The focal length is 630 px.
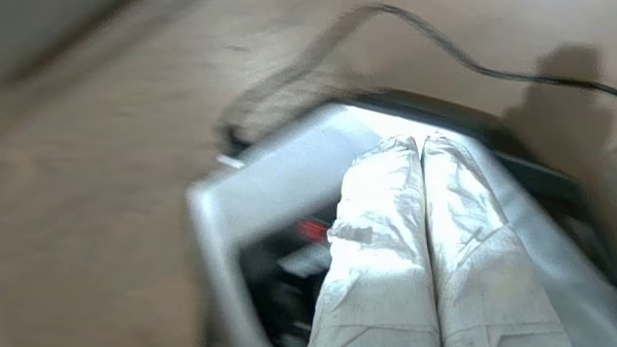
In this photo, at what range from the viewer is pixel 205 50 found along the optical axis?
0.988 m

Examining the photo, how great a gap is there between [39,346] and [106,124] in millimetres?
557

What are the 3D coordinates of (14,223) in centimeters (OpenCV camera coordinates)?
(-56.0, 9.8, 124.9)

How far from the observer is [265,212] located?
29.79 inches

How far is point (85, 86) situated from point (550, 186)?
767mm

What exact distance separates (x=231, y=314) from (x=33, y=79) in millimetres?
581

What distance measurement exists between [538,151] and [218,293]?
18.93 inches

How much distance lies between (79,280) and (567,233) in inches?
36.26

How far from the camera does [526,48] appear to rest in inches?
32.40

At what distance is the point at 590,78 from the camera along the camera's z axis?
0.807 m

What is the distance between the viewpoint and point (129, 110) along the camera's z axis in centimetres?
107.1

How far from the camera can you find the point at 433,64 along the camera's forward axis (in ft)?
2.860

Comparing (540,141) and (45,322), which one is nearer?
(540,141)

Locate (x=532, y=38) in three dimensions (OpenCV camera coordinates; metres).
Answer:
(0.299, -0.180, 0.816)

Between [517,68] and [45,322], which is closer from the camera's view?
[517,68]

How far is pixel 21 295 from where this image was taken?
4.304ft

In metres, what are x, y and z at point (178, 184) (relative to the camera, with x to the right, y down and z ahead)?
(-0.216, 0.021, 1.085)

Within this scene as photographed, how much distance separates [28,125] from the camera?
1157mm

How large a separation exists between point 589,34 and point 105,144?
2.599ft

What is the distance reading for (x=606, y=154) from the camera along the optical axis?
2.735ft
